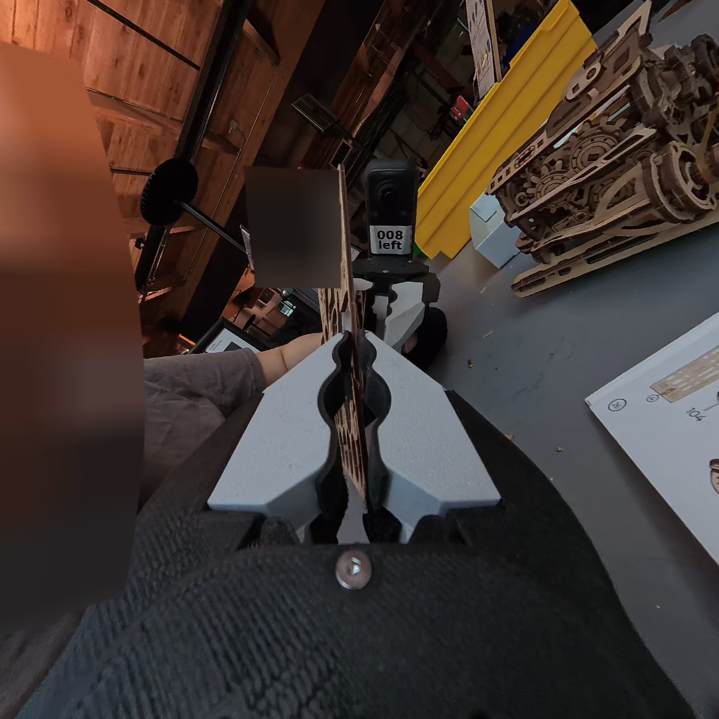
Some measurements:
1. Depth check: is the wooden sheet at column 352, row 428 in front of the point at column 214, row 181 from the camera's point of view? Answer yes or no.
Yes
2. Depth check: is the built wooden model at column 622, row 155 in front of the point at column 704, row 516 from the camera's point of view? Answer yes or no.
No
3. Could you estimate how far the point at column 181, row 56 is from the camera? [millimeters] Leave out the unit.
2900
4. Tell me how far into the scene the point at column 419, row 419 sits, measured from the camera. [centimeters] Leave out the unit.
8.5
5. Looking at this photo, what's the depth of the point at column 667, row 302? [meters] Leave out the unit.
0.134
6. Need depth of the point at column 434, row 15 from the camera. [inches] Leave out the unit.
176.8
